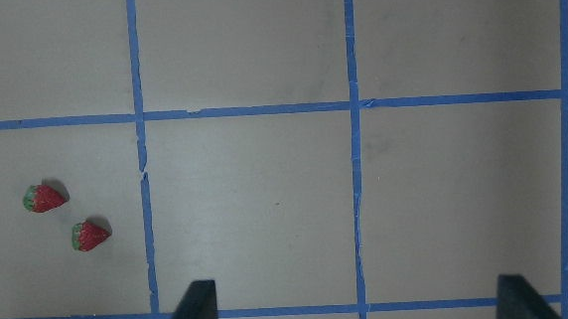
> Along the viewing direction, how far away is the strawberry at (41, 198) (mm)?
508 mm.
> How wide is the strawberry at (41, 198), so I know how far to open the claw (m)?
0.029 m.
